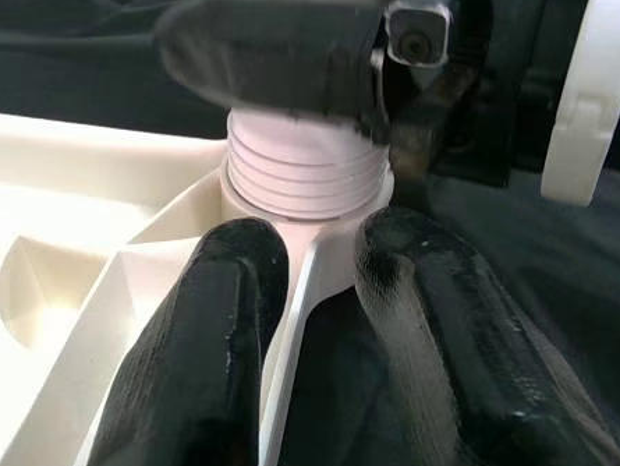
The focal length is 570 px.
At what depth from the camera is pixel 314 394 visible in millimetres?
177

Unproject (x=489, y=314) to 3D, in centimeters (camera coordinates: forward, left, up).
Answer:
(6.7, -2.0, -0.9)

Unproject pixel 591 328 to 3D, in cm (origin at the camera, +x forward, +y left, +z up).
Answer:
(21.2, -10.0, -3.4)

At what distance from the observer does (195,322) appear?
2.62 inches

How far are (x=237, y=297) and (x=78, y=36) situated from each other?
1.101ft

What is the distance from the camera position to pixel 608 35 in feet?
0.293

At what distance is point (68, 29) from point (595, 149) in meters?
0.356

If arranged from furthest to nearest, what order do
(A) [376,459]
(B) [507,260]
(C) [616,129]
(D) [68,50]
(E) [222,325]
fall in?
(D) [68,50] → (B) [507,260] → (A) [376,459] → (C) [616,129] → (E) [222,325]

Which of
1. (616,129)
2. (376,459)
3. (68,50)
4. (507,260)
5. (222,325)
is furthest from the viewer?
(68,50)

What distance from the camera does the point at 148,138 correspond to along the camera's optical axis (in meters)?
0.199

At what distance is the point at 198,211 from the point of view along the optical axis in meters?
0.185

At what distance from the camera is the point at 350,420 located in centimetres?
17.1

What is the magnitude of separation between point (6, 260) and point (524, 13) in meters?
0.158

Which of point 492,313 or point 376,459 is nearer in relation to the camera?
point 492,313

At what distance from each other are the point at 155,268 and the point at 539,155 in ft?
0.345

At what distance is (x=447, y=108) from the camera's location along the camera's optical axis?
0.103 meters

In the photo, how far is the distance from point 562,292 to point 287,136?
13.0 centimetres

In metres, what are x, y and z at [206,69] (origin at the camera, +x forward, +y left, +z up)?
(0.123, 0.023, 0.036)

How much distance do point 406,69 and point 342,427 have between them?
10.9cm

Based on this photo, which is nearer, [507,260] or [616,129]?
[616,129]

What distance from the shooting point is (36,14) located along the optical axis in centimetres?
36.8

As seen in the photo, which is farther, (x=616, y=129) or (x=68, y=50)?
(x=68, y=50)

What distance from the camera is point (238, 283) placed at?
0.073 m
